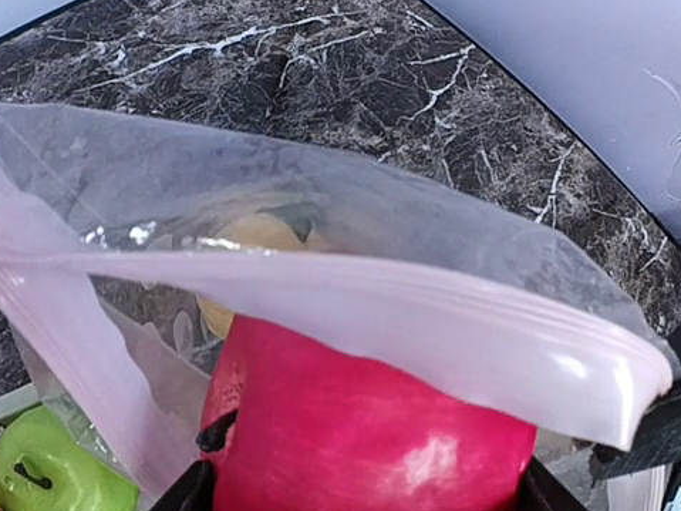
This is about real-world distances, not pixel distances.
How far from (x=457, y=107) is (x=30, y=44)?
17.61 inches

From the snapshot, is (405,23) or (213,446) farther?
(405,23)

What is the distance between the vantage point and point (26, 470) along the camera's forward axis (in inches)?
6.92

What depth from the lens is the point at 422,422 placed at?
0.227ft

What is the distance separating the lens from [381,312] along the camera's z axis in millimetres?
64

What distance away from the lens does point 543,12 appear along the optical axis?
52.1cm

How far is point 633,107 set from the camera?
518 millimetres

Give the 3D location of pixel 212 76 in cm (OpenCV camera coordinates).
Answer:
(-12.0, -16.5, 42.3)

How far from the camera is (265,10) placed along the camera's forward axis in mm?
479

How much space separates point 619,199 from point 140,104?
20.67 inches

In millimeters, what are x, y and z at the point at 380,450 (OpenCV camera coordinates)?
(6, 28, 67)

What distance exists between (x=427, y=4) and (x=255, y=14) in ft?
0.886

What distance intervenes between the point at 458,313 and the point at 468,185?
412 millimetres

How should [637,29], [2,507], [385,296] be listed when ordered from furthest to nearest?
[637,29] > [2,507] > [385,296]

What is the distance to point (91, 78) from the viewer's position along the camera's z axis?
0.386 meters

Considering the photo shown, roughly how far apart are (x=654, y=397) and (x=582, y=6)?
0.575 metres

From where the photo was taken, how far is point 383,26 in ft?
1.703

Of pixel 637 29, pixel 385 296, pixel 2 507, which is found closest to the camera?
pixel 385 296

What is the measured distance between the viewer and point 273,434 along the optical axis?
2.72 inches

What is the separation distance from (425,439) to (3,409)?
9.10 inches

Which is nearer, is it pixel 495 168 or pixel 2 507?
pixel 2 507

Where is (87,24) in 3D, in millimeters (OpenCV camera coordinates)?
(-258, -228, 409)

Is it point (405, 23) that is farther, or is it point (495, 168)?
point (405, 23)
